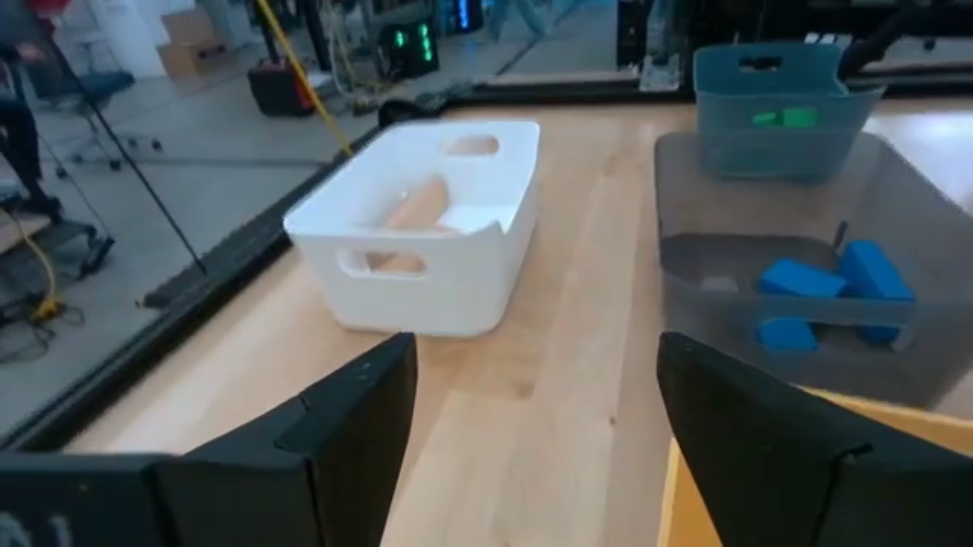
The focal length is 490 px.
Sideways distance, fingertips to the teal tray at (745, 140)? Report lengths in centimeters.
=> Right by 16.9 centimeters
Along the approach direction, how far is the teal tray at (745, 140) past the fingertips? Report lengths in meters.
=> Approximately 0.261 meters
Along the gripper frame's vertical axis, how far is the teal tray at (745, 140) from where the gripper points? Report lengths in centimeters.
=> Up by 2.9 centimeters
